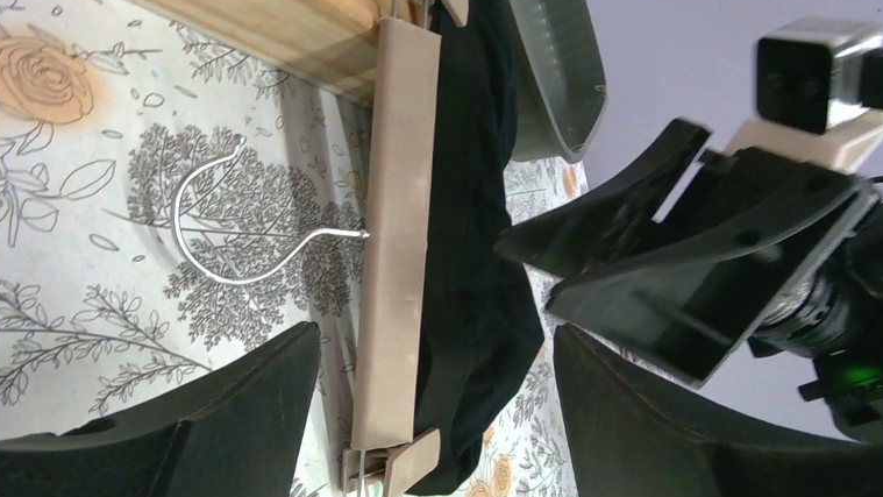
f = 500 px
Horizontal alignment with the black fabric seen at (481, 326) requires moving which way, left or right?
That's right.

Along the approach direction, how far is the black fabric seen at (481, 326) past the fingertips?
Looks like 7.7 cm.

